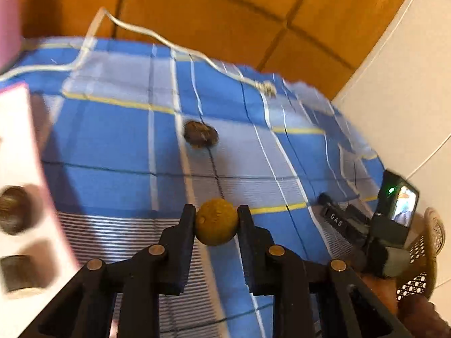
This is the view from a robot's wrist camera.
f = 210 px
### Do you think the dark wrinkled fruit at [201, 134] is narrow enough for the gripper fingers if they open to 8 centimeters?
[a] No [b] Yes
[b] Yes

### Does moving the small round yellow-brown fruit at [216, 222] to where the dark wrinkled fruit at [201, 134] is mean moving it farther from the camera or closer to the camera?
[a] farther [b] closer
[a] farther

### Toward the dark wrinkled fruit at [201, 134] in the image: is the small round yellow-brown fruit at [216, 222] moved up or down?
[a] down [b] up
[b] up

